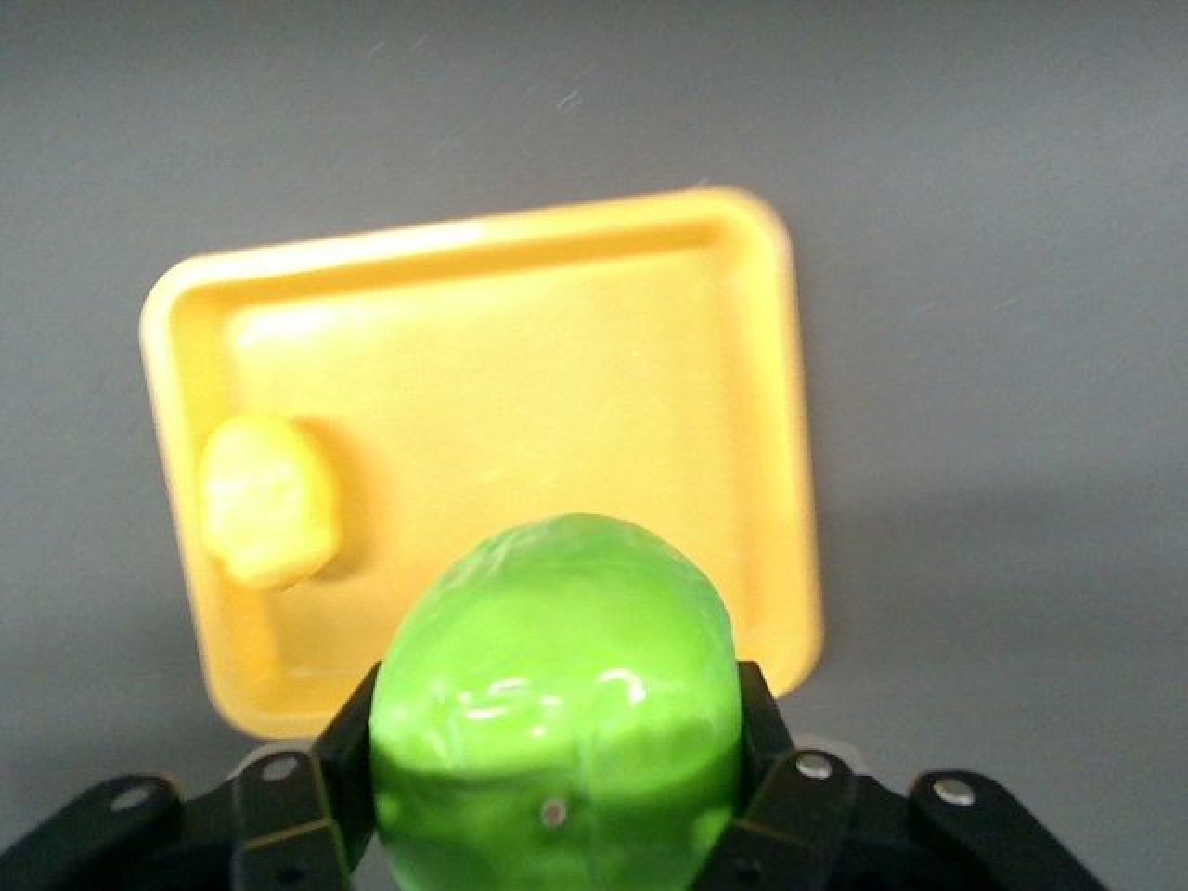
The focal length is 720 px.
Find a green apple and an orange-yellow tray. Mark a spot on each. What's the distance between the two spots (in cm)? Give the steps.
Green apple: pixel (559, 710), depth ~ 12.0 cm
Orange-yellow tray: pixel (496, 372), depth ~ 38.9 cm
Gap across the image ~ 9.8 cm
Depth gap = 38.9 - 12.0 = 26.9 cm
Total distance = sqrt(gap across the image**2 + depth gap**2) = sqrt(9.8**2 + 26.9**2) = 28.6 cm
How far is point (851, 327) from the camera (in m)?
0.38
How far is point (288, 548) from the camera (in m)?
0.36
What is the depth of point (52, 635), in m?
0.42
